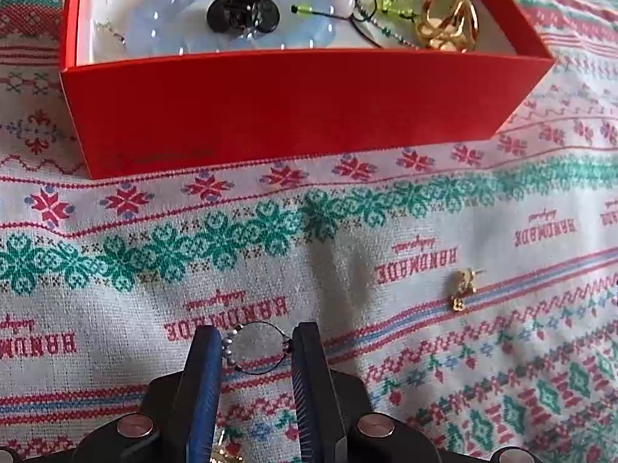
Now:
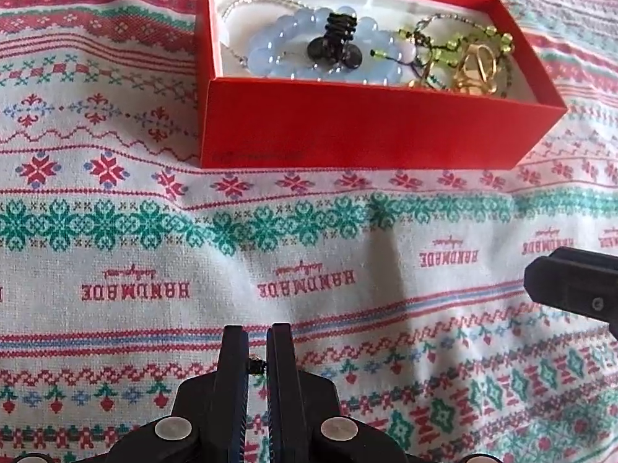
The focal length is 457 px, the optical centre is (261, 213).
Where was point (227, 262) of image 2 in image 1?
[123, 300]
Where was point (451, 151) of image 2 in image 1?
[412, 123]
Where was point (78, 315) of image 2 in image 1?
out of view
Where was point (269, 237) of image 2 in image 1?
[173, 264]
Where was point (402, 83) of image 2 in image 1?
[335, 43]
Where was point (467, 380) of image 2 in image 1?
[442, 426]
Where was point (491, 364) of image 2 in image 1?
[476, 394]
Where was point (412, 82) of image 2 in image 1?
[349, 41]
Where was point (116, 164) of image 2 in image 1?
out of view
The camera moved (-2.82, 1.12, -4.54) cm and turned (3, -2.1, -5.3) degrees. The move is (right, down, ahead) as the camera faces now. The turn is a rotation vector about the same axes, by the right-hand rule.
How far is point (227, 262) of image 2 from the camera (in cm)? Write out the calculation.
Match in image 1: (123, 300)
Lens distortion: too large to triangulate
Estimated depth ≈ 18.5 cm
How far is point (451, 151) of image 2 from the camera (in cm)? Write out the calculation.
Match in image 1: (412, 123)
Lens distortion: too large to triangulate
Estimated depth ≈ 21.7 cm
